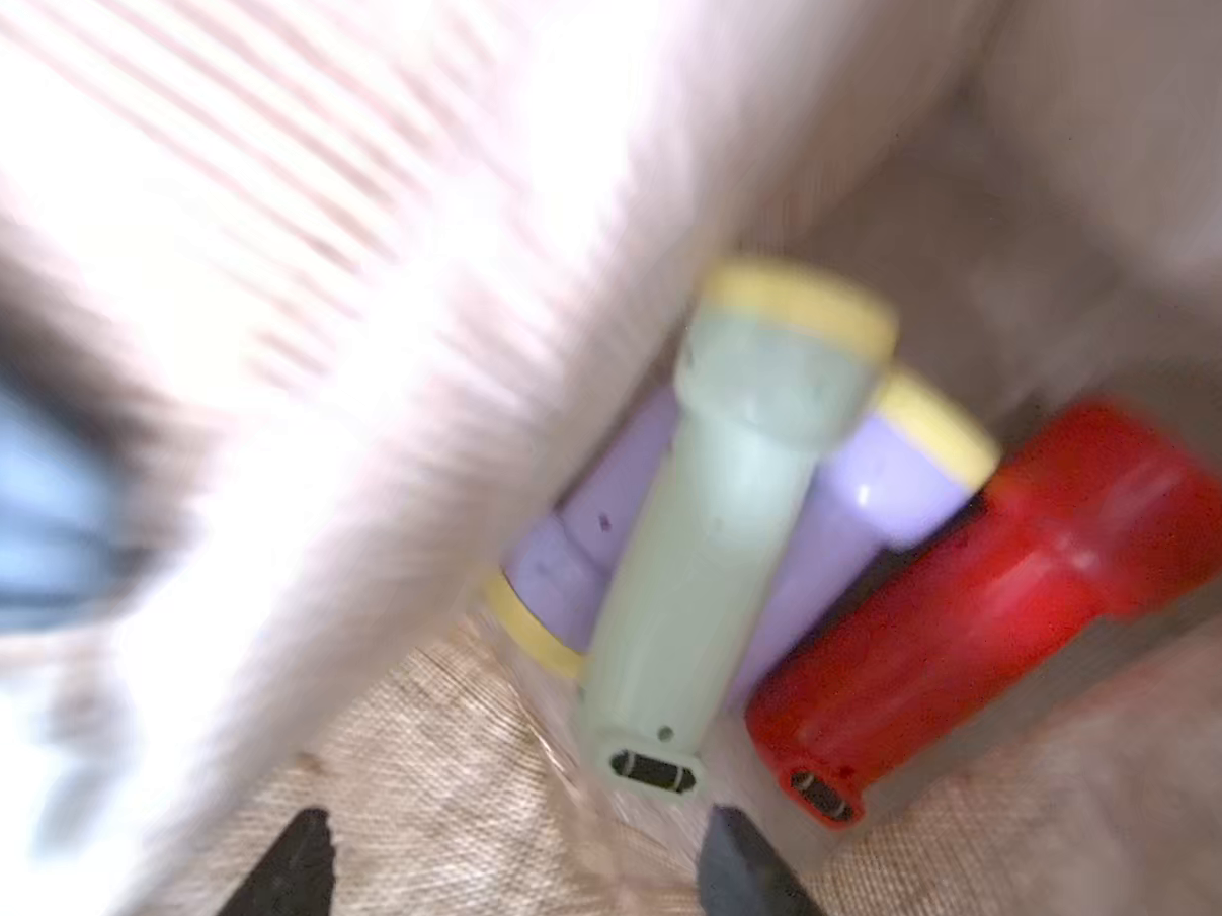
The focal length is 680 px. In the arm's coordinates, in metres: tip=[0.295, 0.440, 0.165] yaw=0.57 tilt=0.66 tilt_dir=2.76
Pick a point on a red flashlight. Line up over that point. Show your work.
Red flashlight: at (1108, 523)
Spot straight below the gripper: (653, 714)
Gap right in the picture ≈ 0.097 m
Gap up in the picture ≈ 0.044 m
Picture right, in the arm's axes = (cos(yaw), sin(yaw)) = (cos(0.57), sin(0.57)) = (0.842, 0.540)
Picture up, in the arm's axes = (-sin(yaw), cos(yaw)) = (-0.540, 0.842)
Move = gap right × picture right + gap up × picture up = 0.097 × (0.842, 0.540) + 0.044 × (-0.540, 0.842) = (0.058, 0.089) m
Target = tip + move = (0.295, 0.440) + (0.058, 0.089) = (0.353, 0.529) m
Length of the move = √(0.058² + 0.089²) = 0.106 m
Already lined up (within 0.02 m)? 0.106 ≥ 0.02, so no
